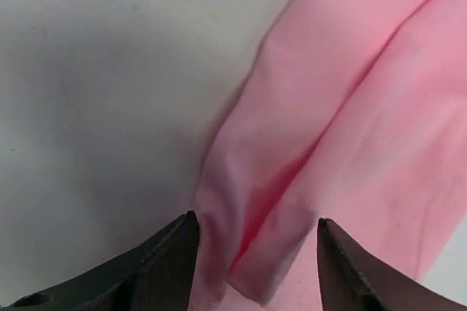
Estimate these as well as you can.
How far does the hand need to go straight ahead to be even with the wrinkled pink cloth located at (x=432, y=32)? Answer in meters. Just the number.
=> 0.085
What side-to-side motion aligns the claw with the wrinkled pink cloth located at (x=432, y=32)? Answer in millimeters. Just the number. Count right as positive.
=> +75
